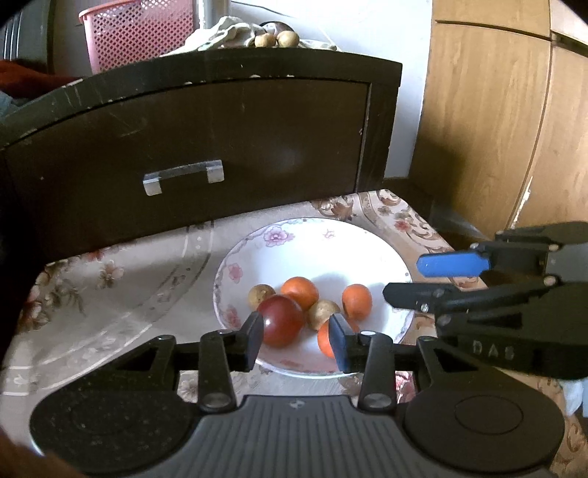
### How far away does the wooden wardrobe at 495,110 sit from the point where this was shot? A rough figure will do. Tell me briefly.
Depth: 46 cm.

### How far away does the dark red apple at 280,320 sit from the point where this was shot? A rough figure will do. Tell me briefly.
Depth: 19 cm.

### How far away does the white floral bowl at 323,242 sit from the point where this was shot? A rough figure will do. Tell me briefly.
Depth: 28 cm.

